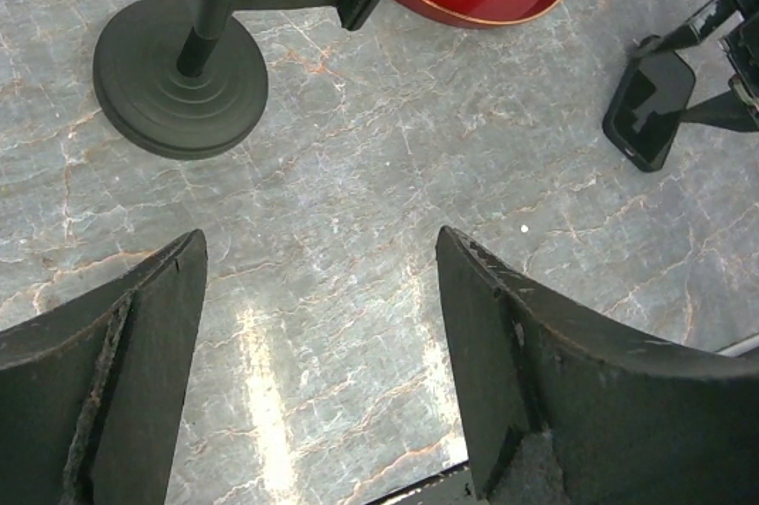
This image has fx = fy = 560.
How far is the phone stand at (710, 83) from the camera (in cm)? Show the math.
True size: about 11.7 cm
Edges: (674, 31), (744, 132)
Size in the image = sqrt((744 - 674)^2 + (132 - 31)^2) = 123 px
Distance from the camera = focal length * true size / size in the image = 560 * 11.7 / 123 = 53.3 cm
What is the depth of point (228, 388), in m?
0.33
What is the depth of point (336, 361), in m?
0.36
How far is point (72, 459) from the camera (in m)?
0.07
